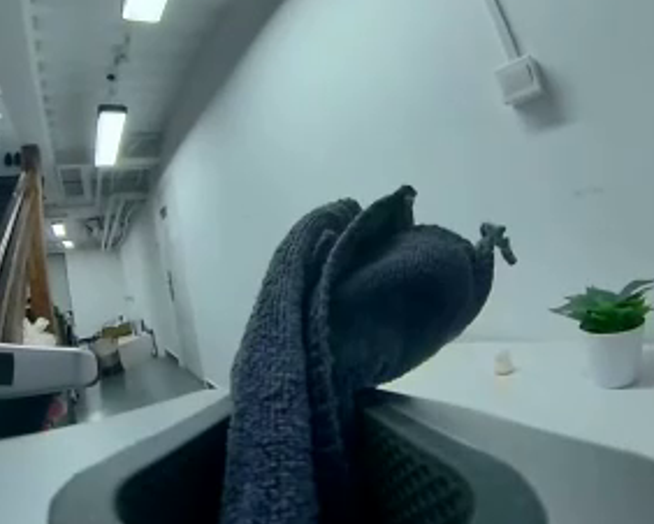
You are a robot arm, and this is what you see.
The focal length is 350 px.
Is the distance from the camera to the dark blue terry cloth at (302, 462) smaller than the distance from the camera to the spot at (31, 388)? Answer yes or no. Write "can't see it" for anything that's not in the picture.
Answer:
Yes.
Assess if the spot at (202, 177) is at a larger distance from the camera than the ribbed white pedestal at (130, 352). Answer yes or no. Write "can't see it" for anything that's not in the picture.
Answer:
can't see it
